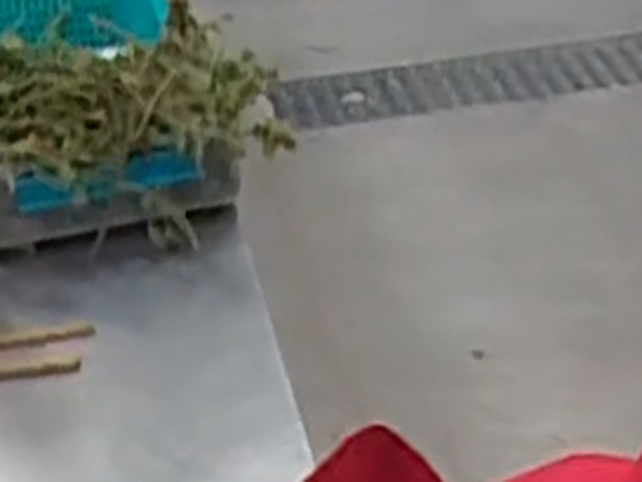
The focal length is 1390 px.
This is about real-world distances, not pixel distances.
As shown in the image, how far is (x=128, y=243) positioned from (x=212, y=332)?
0.164 m

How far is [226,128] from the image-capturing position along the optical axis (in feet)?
3.873

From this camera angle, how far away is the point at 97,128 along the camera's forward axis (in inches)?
44.55

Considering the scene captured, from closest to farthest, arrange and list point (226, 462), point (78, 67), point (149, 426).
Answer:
point (226, 462) < point (149, 426) < point (78, 67)

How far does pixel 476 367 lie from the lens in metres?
2.412

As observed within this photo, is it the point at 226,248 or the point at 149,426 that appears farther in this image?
the point at 226,248

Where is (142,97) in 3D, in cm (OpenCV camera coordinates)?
(-14.9, -12.0, 115.1)

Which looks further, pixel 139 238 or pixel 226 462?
pixel 139 238

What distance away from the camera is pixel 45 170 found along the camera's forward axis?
1.072 m

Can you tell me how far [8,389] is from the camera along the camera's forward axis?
996 millimetres

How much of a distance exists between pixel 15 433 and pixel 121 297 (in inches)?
6.43

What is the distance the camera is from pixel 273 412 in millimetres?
953

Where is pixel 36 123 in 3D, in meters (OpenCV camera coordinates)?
(-0.232, -0.096, 1.118)

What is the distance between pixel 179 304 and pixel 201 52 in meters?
0.263

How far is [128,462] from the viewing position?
950 mm

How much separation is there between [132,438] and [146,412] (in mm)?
22

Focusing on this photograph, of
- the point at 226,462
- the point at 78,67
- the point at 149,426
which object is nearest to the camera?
the point at 226,462

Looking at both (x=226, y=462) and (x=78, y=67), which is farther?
(x=78, y=67)

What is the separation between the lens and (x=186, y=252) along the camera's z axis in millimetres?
1133

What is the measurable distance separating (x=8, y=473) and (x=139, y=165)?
11.69 inches

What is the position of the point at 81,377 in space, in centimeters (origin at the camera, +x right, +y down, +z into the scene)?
(-17.4, 9.9, 100.1)

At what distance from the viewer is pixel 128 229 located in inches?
45.90

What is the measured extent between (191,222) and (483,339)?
142.9cm
